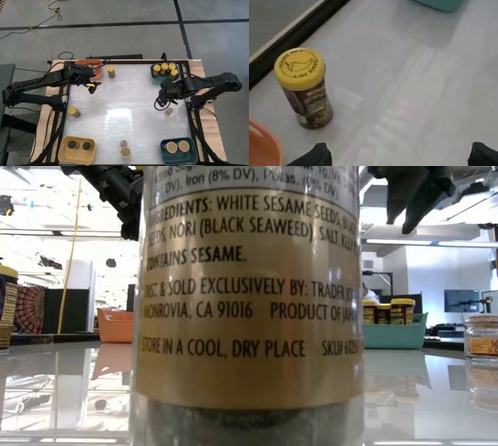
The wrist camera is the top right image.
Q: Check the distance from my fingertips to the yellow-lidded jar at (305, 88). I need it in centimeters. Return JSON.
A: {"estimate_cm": 16.4}
